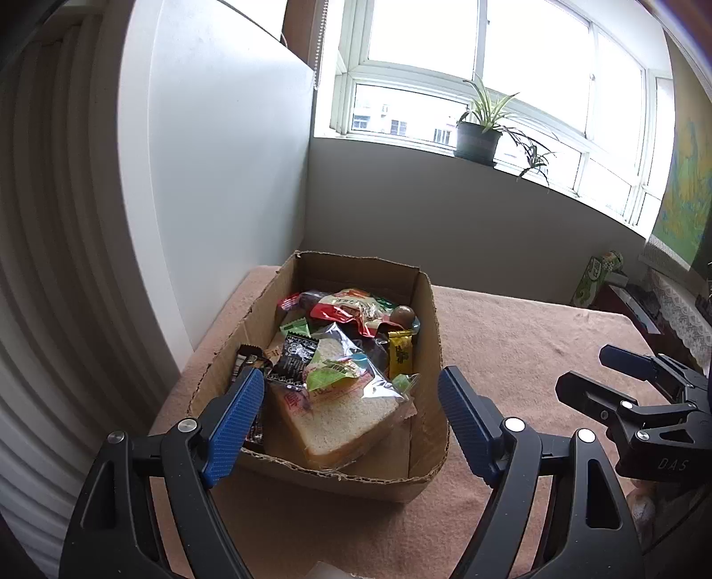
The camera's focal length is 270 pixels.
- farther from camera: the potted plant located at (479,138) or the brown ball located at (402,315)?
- The potted plant.
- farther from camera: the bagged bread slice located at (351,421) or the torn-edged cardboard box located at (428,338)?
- The torn-edged cardboard box.
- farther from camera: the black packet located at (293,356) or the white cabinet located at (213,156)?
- The white cabinet.
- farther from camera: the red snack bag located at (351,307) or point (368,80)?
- Point (368,80).
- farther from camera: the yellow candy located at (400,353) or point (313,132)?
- Point (313,132).
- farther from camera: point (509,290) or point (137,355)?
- Point (509,290).
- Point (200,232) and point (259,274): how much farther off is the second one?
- Roughly 152 mm.
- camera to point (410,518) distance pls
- Roughly 147 mm.
